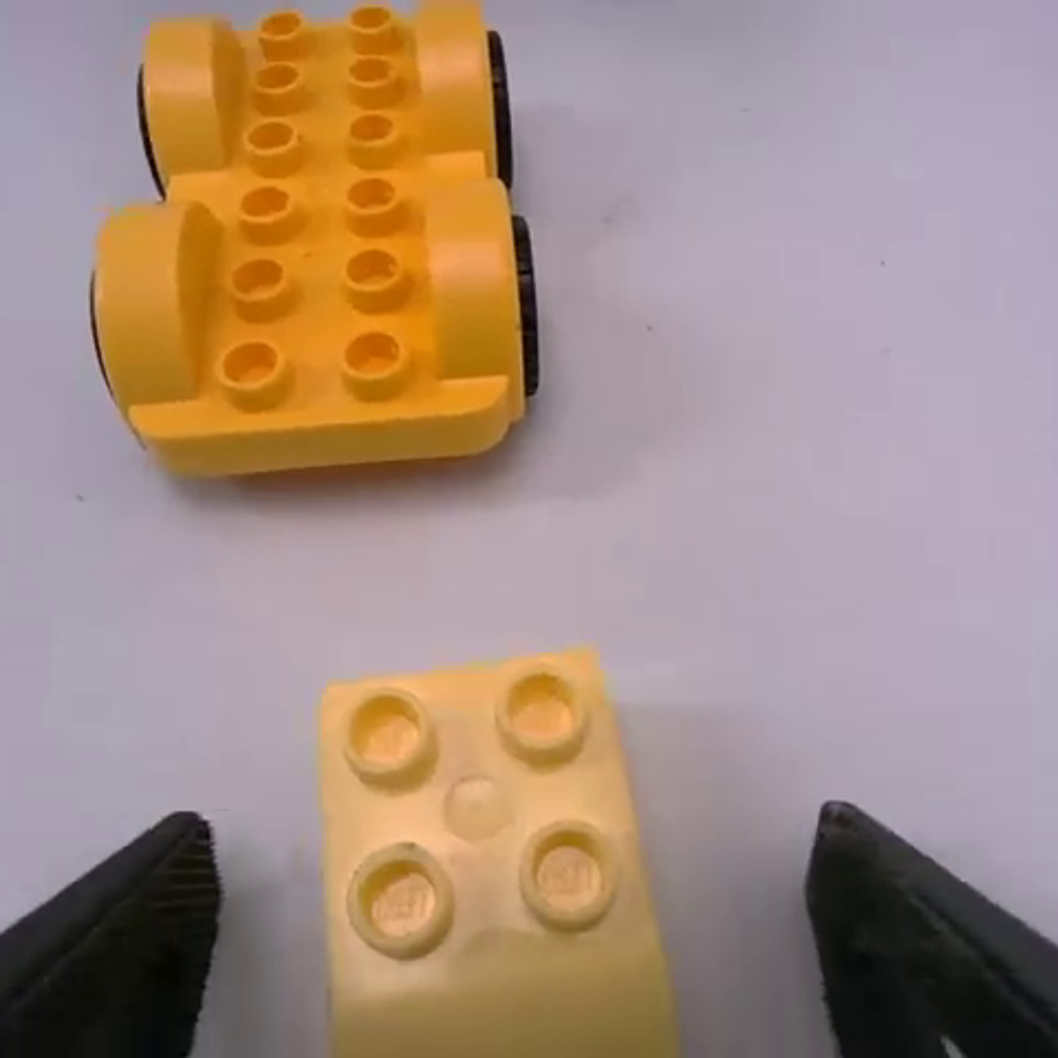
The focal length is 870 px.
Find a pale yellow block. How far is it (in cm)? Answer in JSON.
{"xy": [483, 946], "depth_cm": 8.2}
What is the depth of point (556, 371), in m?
0.145
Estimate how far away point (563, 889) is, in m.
0.084
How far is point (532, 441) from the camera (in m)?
0.138
